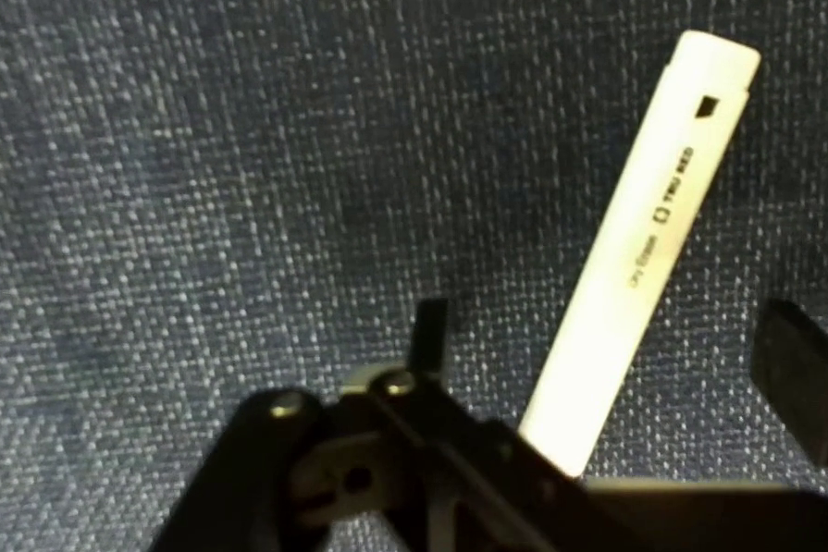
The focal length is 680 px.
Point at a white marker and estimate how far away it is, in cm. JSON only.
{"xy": [701, 94], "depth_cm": 14.7}
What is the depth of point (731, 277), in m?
0.16
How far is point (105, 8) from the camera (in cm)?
14.1
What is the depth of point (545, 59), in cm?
14.5
